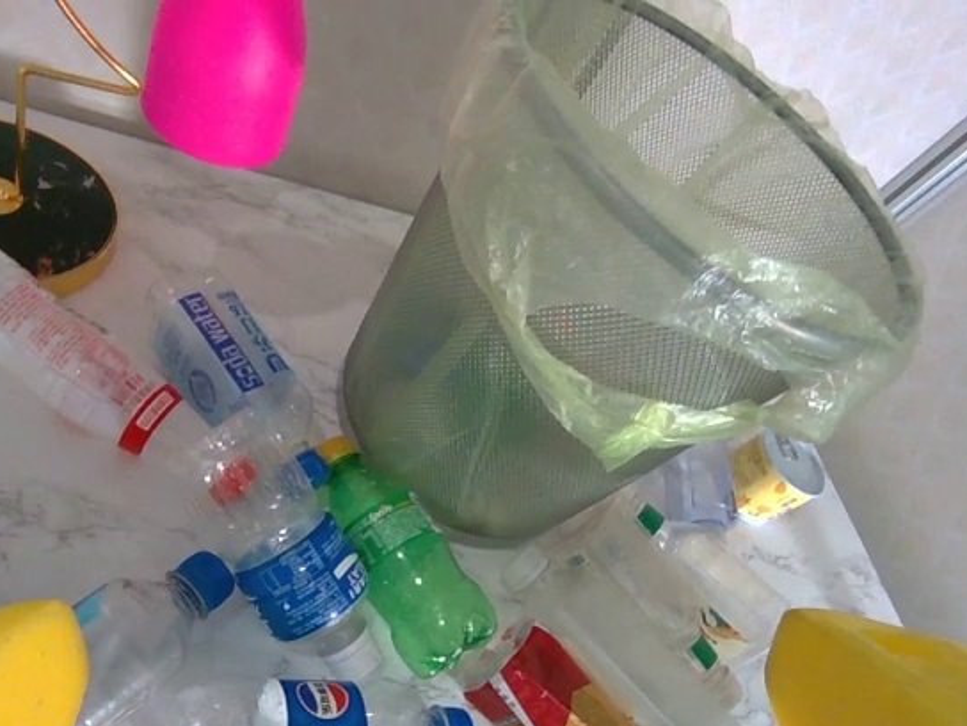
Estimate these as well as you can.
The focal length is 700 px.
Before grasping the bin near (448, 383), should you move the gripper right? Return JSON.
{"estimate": true}
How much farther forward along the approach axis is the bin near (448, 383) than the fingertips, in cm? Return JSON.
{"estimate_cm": 28.2}
